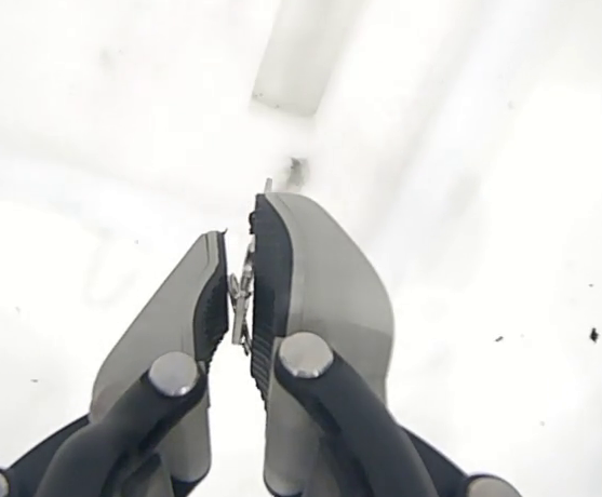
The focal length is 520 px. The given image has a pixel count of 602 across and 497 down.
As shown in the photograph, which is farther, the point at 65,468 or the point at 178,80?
the point at 178,80

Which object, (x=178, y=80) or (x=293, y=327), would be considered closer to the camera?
(x=293, y=327)

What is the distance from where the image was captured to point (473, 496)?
0.243ft

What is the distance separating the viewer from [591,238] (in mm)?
226

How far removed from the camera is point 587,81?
19.4cm

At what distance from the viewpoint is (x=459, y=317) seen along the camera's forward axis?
246mm

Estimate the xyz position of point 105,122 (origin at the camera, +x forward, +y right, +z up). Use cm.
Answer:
(16.8, -6.7, 4.2)

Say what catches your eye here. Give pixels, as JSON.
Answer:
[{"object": "small silver metal key", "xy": [239, 304]}]

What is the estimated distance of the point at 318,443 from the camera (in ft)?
0.266

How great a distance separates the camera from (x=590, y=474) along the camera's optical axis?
29.6 centimetres

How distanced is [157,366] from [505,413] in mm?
238

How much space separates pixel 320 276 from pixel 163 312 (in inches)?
1.28

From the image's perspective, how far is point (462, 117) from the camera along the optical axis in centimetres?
17.0

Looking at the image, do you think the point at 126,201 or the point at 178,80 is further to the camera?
the point at 126,201

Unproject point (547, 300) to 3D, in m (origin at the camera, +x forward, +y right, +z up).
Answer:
(0.241, 0.111, -0.024)

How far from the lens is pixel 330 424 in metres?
0.079

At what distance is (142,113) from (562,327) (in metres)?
0.210

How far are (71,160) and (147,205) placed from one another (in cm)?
5.0
